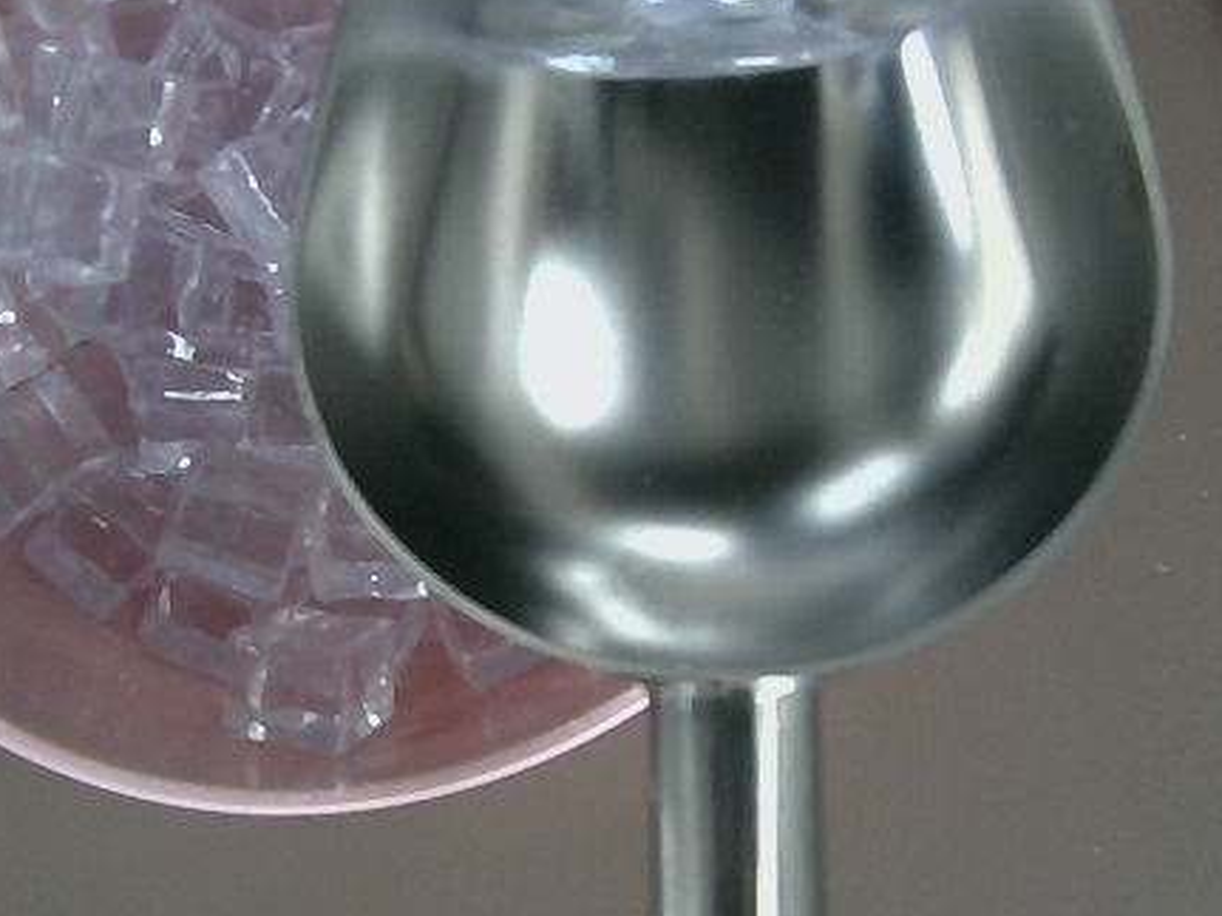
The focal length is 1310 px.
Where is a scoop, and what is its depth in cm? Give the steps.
Pixel: (735, 372)
Edge pixels: (343, 470), (1111, 462)
Span in pixels = √((1111 − 343)² + (470 − 462)²) = 768 px
Real span ≈ 8.4 cm
Distance from the camera = focal length × real span / span in pixels = 1310 × 8.4 / 768 = 14.3 cm
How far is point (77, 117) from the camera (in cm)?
26.0
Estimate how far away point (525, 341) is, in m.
0.135
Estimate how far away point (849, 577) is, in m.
0.128
